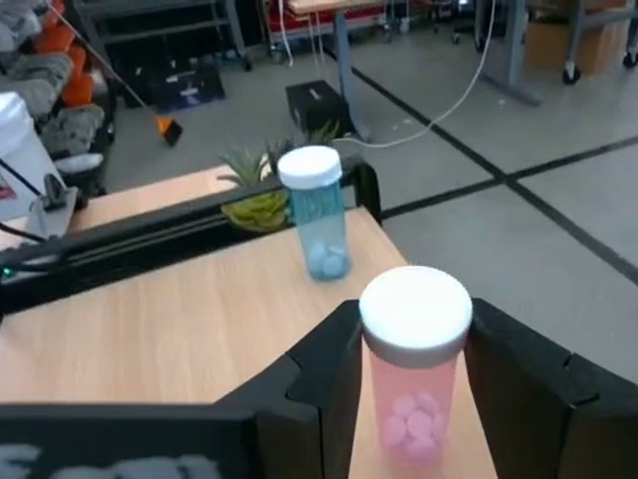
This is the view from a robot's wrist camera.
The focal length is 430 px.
[request] Along the image's horizontal, which way should someone push the purple-pink bottle located at (415, 305) to move it toward the blue bottle located at (309, 165), right or left?
[reply] Left
[request] If you slide a sheet of paper down over the printed photo from its top edge, which of the purple-pink bottle located at (415, 305) or the blue bottle located at (309, 165) gets hidden first?
[reply] The blue bottle
[request] Which of the purple-pink bottle located at (415, 305) or the blue bottle located at (309, 165) leaves more empty space between itself and the bottom of the image?
[reply] The blue bottle
[request] Is the purple-pink bottle located at (415, 305) farther from the left or right edge of the photo?
[reply] Left
